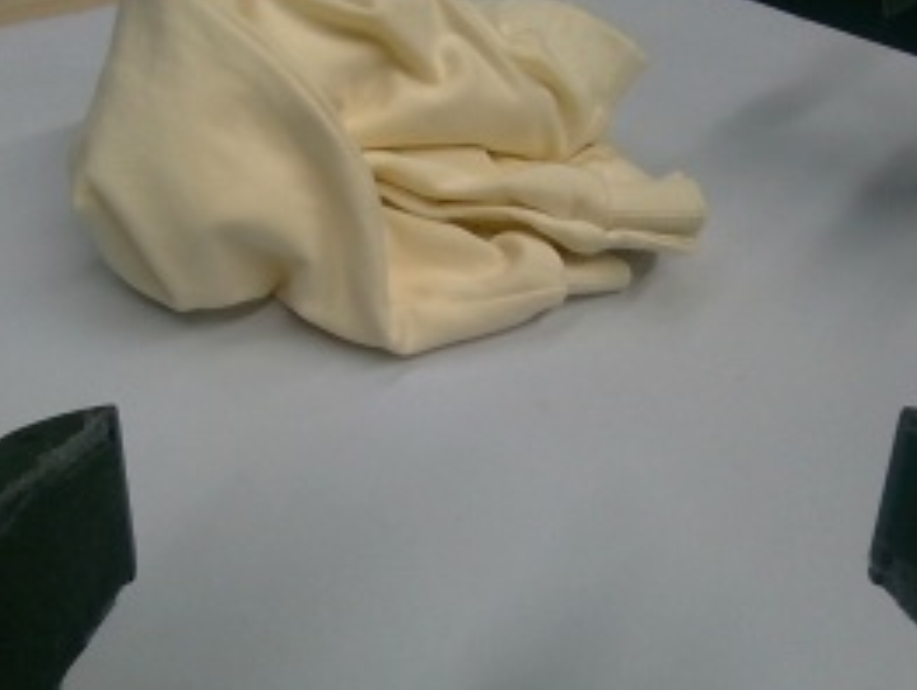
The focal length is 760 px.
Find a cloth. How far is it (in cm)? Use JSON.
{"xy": [348, 162], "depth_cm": 21.2}
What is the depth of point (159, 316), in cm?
24.2
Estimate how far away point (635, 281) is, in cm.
28.7
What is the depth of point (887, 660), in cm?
19.0
